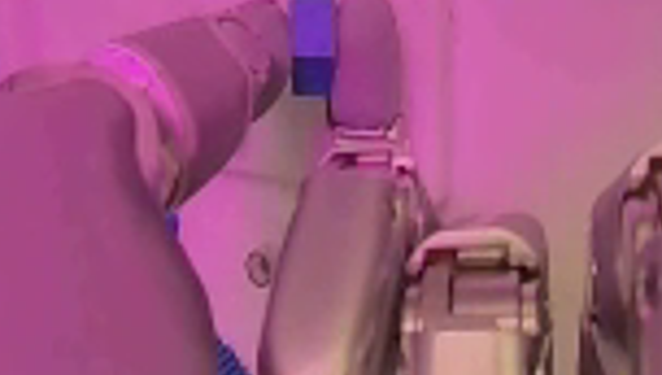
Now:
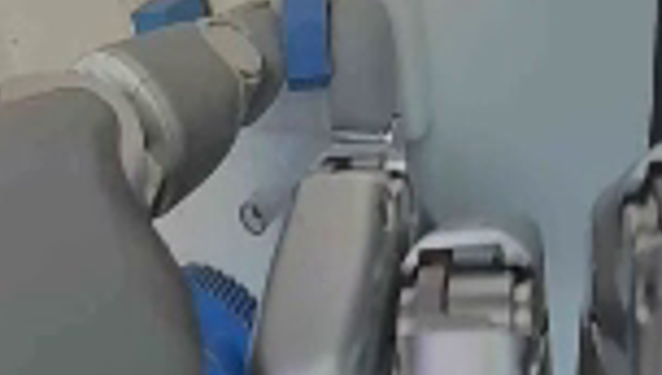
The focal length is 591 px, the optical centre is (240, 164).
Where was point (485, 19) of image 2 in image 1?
[509, 96]
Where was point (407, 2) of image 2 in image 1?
[436, 68]
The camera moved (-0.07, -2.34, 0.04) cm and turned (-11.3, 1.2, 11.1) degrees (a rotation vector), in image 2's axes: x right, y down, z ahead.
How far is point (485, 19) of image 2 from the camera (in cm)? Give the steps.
In image 1: (509, 96)
Lens distortion: too large to triangulate
Depth ≈ 12.5 cm
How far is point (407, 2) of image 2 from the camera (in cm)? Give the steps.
In image 1: (436, 68)
Lens distortion: too large to triangulate
Depth ≈ 13.0 cm
